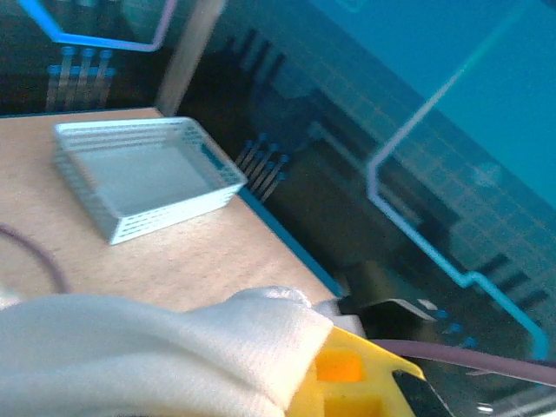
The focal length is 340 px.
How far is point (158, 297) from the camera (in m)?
0.520
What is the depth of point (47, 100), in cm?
64.7
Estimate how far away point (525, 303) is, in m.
0.602
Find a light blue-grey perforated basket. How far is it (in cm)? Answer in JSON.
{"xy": [143, 175], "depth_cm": 67.0}
